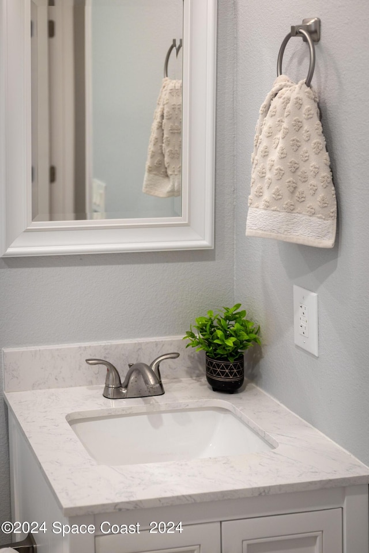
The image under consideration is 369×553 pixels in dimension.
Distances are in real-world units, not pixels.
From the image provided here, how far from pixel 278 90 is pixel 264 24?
1.05 ft

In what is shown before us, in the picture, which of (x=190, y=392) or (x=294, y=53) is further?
(x=190, y=392)

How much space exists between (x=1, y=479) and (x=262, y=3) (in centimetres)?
135

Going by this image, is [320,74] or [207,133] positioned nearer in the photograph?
[320,74]

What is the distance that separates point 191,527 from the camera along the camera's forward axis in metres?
1.14

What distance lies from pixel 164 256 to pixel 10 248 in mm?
399

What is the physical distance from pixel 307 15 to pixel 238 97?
1.41 ft

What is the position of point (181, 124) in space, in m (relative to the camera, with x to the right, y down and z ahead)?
(-0.01, -0.40, 1.72)

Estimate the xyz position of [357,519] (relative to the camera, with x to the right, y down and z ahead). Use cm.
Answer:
(32, 45, 121)

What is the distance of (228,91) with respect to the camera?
175cm

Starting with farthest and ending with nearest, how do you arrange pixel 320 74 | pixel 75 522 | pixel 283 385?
pixel 283 385 → pixel 320 74 → pixel 75 522

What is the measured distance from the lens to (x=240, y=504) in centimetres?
115

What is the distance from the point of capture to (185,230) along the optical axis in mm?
1755

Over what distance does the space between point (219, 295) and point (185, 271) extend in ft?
0.40

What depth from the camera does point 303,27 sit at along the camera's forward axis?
1292mm

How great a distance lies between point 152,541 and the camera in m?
1.12

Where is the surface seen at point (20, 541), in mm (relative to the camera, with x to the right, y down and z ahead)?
(-378, 612, 1514)

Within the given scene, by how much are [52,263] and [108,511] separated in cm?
76

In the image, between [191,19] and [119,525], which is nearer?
[119,525]

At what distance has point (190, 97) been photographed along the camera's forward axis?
171 centimetres

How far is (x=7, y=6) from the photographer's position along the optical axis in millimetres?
1557

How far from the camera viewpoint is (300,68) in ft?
4.47

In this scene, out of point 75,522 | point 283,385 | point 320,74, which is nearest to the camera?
point 75,522
